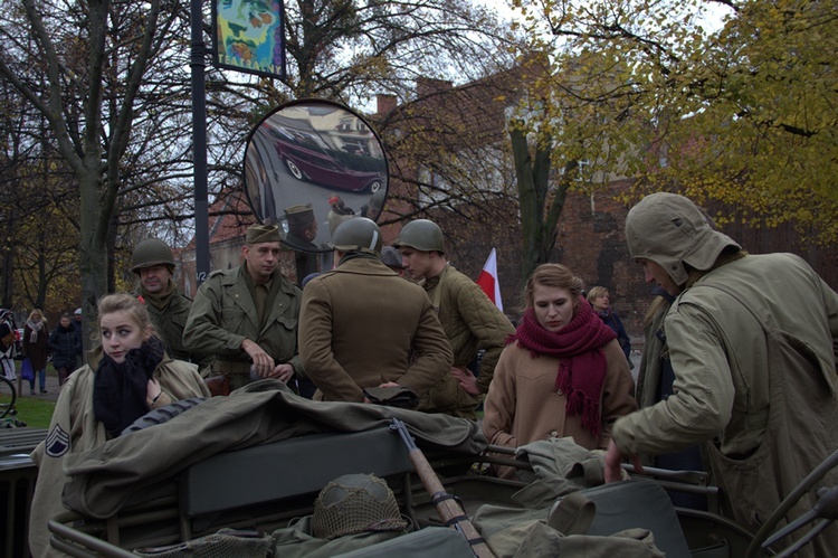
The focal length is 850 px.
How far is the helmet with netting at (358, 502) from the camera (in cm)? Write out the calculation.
Edge pixels: (310, 530), (406, 520)
Real size: about 28.9 cm
Apparent size = sqrt((406 - 310)^2 + (530 - 520)^2) = 97 px
Distance from the camera = focal length * real size / apparent size = 850 * 28.9 / 97 = 253.2 cm
